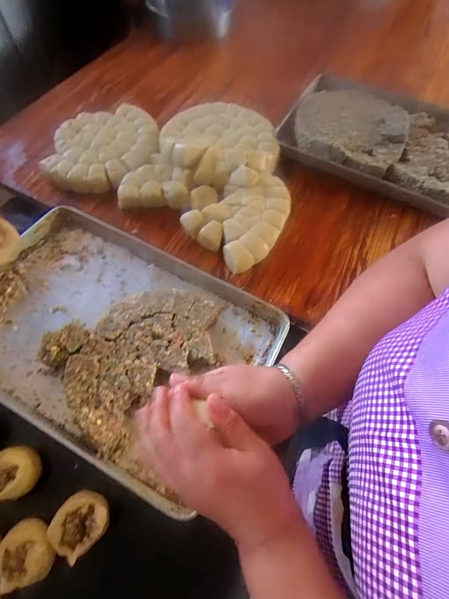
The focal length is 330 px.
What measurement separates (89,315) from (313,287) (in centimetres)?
48.6

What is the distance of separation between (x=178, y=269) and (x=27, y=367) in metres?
0.357

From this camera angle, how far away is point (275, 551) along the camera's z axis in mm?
244

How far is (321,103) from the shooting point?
36.99 inches

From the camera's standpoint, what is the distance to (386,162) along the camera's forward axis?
848 mm

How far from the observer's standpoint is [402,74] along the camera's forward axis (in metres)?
1.171

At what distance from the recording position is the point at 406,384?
21.8cm

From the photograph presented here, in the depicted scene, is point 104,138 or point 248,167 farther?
point 104,138

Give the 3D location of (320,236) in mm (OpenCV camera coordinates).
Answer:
(228, -151, 779)

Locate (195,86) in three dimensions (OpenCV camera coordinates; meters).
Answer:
(-0.113, -0.823, 1.259)

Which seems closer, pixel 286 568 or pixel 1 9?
pixel 286 568

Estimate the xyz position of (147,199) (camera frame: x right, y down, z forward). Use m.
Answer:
(-0.181, -0.234, 0.764)

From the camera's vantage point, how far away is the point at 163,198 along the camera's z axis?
30.55 inches

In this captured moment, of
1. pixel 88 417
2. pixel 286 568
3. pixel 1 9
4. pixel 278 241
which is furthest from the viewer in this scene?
pixel 1 9

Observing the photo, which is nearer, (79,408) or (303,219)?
(79,408)

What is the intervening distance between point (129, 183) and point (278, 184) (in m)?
0.362

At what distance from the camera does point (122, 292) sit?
727mm

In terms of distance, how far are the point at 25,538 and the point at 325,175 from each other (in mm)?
934

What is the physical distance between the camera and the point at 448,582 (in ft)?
0.541

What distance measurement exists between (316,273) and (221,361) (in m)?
0.294

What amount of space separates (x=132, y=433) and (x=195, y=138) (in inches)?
28.89

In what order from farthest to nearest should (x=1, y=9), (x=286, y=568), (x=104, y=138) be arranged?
(x=1, y=9) → (x=104, y=138) → (x=286, y=568)

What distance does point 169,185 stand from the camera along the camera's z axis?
773mm
